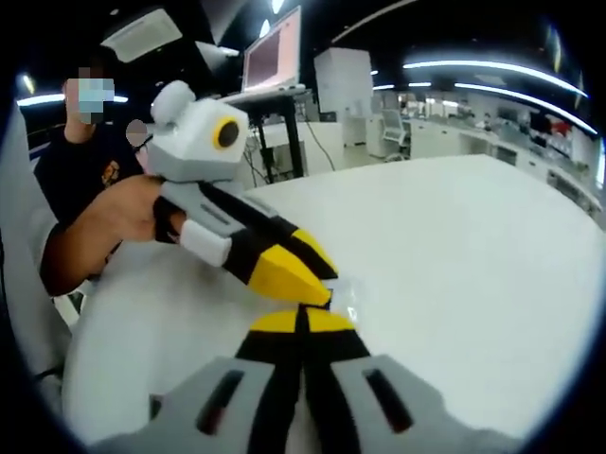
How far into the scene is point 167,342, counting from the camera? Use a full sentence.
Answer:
Point 167,342 is at a depth of 104 mm.
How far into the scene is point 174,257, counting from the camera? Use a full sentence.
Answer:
Point 174,257 is at a depth of 195 mm.
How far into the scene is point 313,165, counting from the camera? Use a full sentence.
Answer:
Point 313,165 is at a depth of 1844 mm.
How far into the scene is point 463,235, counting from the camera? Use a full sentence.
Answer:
Point 463,235 is at a depth of 163 mm.
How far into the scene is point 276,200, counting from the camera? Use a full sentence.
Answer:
Point 276,200 is at a depth of 287 mm.
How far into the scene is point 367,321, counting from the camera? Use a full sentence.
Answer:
Point 367,321 is at a depth of 112 mm.
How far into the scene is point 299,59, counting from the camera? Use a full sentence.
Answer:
The z-distance from the camera to point 299,59 is 329 mm.
